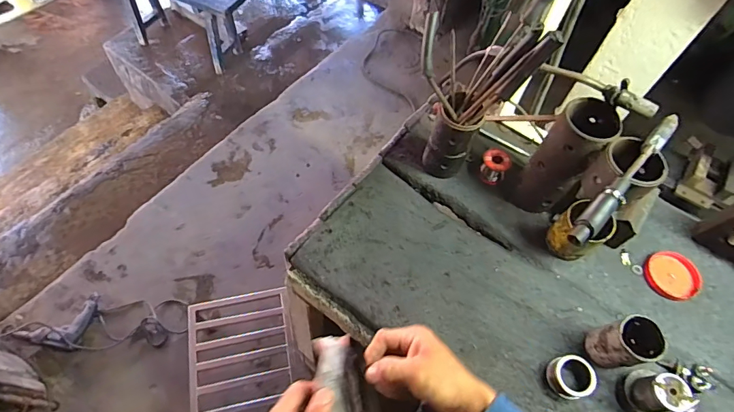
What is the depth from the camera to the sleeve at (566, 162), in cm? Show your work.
Edges: (610, 103), (513, 203)
Physical size parallel to the image plane ≈ 24.4 cm
Apparent size = √((610 − 513)² + (203 − 103)²) = 139 px
Focal length ≈ 430 px
Distance from the camera = focal length × physical size / apparent size = 430 × 24.4 / 139 = 75.5 cm
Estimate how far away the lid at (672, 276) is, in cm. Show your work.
Edges: (643, 276), (701, 276)
Physical size parallel to the image plane ≈ 10.6 cm
Apparent size = 701 − 643 = 58 px
Distance from the camera = focal length × physical size / apparent size = 430 × 10.6 / 58 = 78.6 cm
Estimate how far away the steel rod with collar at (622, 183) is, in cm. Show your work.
Edges: (678, 117), (572, 243)
Physical size parallel to the image plane ≈ 22.7 cm
Apparent size = √((678 − 572)² + (243 − 117)²) = 165 px
Distance from the camera = focal length × physical size / apparent size = 430 × 22.7 / 165 = 59.2 cm
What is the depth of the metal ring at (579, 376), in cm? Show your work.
Edges: (545, 377), (597, 377)
Physical size parallel to the image plane ≈ 8.2 cm
Apparent size = 597 − 545 = 52 px
Distance from the camera = focal length × physical size / apparent size = 430 × 8.2 / 52 = 67.8 cm
